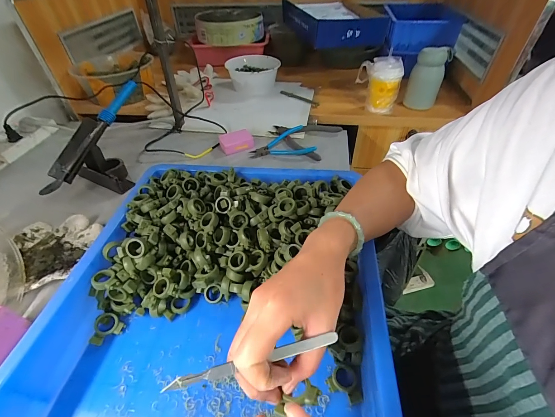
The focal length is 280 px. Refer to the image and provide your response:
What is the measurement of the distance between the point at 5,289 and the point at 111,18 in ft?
3.628

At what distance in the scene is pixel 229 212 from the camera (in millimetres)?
388

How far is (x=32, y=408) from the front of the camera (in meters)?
0.284

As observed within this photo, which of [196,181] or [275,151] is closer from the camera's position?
[196,181]

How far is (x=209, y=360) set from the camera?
1.067 feet

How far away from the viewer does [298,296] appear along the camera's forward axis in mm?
223

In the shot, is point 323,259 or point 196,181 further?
point 196,181

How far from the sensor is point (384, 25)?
836 millimetres

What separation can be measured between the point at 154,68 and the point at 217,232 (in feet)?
2.952

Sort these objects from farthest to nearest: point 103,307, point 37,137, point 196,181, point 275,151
point 37,137, point 275,151, point 196,181, point 103,307

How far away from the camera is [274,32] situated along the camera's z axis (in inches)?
41.63

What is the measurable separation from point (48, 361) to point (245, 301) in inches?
8.76

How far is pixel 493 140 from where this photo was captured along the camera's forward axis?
248 millimetres

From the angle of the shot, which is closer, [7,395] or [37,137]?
[7,395]

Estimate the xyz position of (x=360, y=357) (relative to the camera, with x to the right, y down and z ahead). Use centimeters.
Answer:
(8.9, 16.1, 29.8)

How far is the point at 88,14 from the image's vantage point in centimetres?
94.9

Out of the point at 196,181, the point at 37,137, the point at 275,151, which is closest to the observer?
the point at 196,181

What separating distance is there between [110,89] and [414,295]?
1.378 metres

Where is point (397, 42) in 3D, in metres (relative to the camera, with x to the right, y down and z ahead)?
(0.374, -0.518, 0.860)

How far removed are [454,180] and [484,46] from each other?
2.596ft

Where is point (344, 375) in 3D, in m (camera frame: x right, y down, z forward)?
(0.073, 0.183, 0.303)

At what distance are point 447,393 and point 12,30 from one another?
1163 millimetres

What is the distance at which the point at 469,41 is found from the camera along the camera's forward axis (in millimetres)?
808
